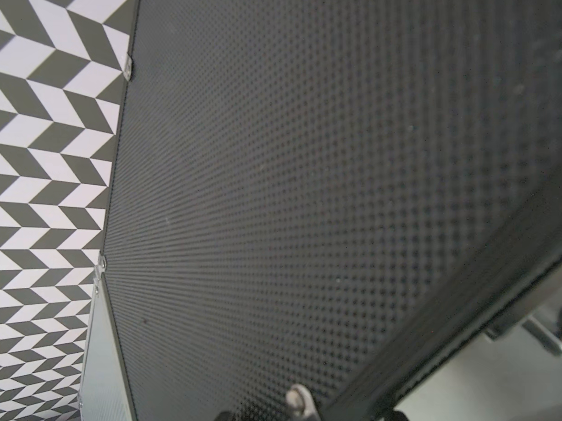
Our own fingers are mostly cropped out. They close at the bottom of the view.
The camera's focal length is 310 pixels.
[request] What would it take, sideways and vertically, for the arm to point at the large ribbed black case at (x=390, y=128)?
[reply] Right 21 mm, up 80 mm
